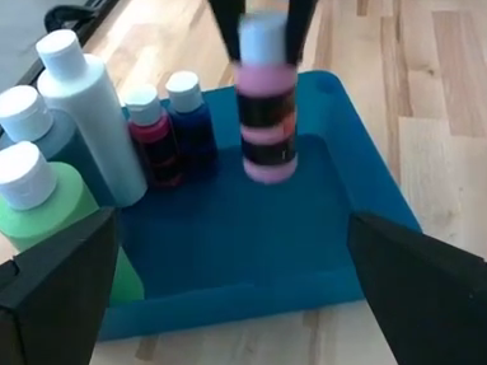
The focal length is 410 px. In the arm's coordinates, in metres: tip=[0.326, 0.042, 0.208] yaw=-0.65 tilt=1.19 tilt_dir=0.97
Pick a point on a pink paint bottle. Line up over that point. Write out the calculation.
Pink paint bottle: pixel (266, 112)
Going straight down, the gripper lands: below the image
Offset right in the image ~ 0.020 m
Offset up in the image ~ 0.112 m
Image right, in the arm's axes = (cos(yaw), sin(yaw)) = (cos(-0.65), sin(-0.65)) = (0.796, -0.605)
Image up, in the arm's axes = (-sin(yaw), cos(yaw)) = (0.605, 0.796)
Move = offset right * image right + offset up * image up = 0.020 * (0.796, -0.605) + 0.112 * (0.605, 0.796) = (0.084, 0.077) m
Target = tip + move = (0.326, 0.042) + (0.084, 0.077) = (0.410, 0.119) m
Distance to move = sqrt(0.084**2 + 0.077**2) = 0.114 m
Lined up already (within 0.02 m)? 0.114 >= 0.02, so no
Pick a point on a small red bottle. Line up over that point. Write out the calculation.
Small red bottle: pixel (153, 140)
Going straight down, the gripper lands: below the image
Offset right in the image ~ -0.063 m
Offset up in the image ~ 0.188 m
Image right, in the arm's axes = (cos(yaw), sin(yaw)) = (cos(-0.65), sin(-0.65)) = (0.796, -0.605)
Image up, in the arm's axes = (-sin(yaw), cos(yaw)) = (0.605, 0.796)
Move = offset right * image right + offset up * image up = -0.063 * (0.796, -0.605) + 0.188 * (0.605, 0.796) = (0.064, 0.188) m
Target = tip + move = (0.326, 0.042) + (0.064, 0.188) = (0.390, 0.230) m
Distance to move = sqrt(0.064**2 + 0.188**2) = 0.199 m
Lined up already (within 0.02 m)? 0.199 >= 0.02, so no
